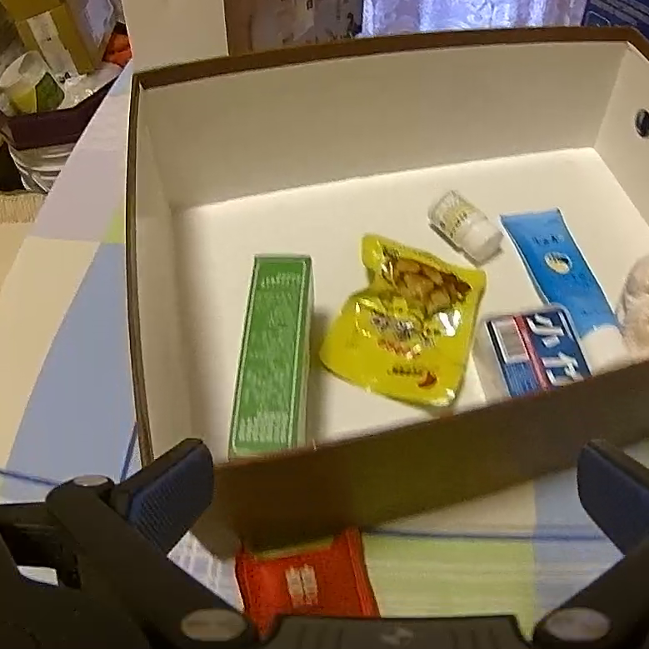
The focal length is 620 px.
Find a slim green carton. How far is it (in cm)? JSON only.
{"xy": [272, 364], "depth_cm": 28.3}
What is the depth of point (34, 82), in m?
0.80
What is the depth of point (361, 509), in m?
0.26
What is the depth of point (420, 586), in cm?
28.2
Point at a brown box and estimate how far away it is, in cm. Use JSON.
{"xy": [68, 18], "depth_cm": 78.6}
